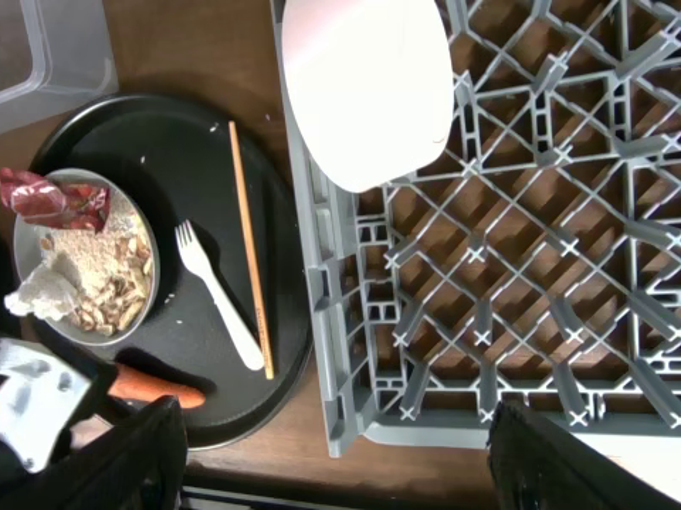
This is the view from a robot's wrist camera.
How far is the chopstick seen at (x=233, y=132) from my fingertips? Measure in millimeters. Tell me briefly.
344 millimetres from the fingertips.
Range to the fork seen at (x=195, y=259)? Measure in millimeters. Tell me briefly.
Roughly 447 millimetres.
Can you tell how far the black tray seen at (x=148, y=139) is from the camera? Measure in millimeters. Tell me briefly.
Close to 450 millimetres.
